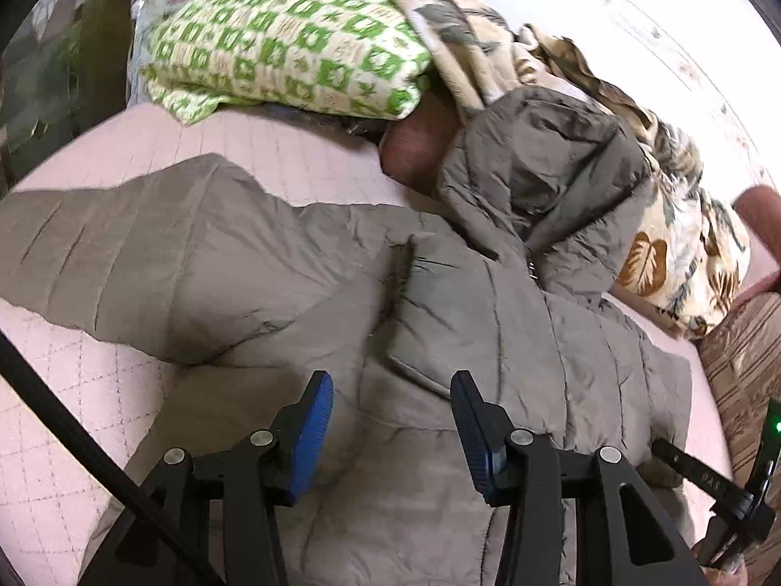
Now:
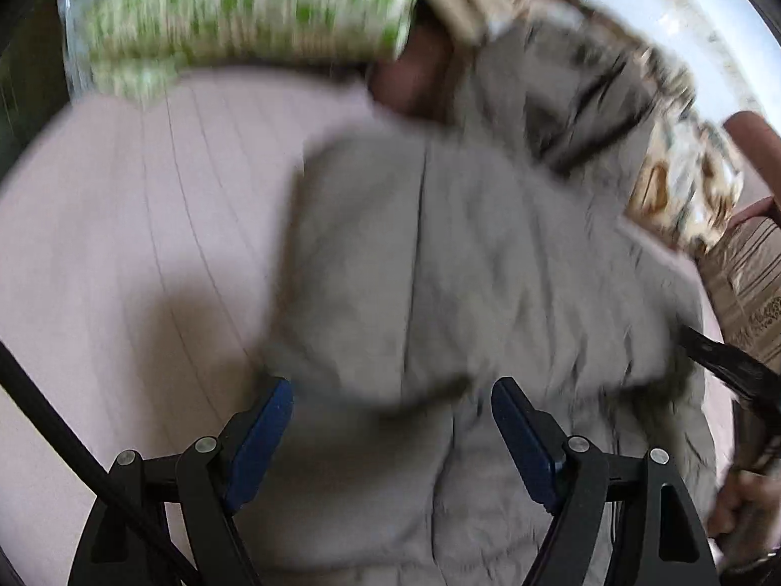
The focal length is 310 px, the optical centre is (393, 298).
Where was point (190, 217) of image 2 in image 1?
hidden
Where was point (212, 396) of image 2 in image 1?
hidden
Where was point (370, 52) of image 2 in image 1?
[378, 113]
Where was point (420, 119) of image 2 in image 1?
[421, 184]
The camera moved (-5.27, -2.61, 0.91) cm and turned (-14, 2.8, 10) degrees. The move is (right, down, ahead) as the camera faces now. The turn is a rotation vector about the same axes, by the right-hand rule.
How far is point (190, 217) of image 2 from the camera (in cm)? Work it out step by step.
Match in image 1: hidden, so can't triangulate
Depth ≈ 19.5 cm
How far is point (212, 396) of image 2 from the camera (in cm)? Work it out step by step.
Match in image 1: hidden, so can't triangulate
Depth ≈ 14.6 cm
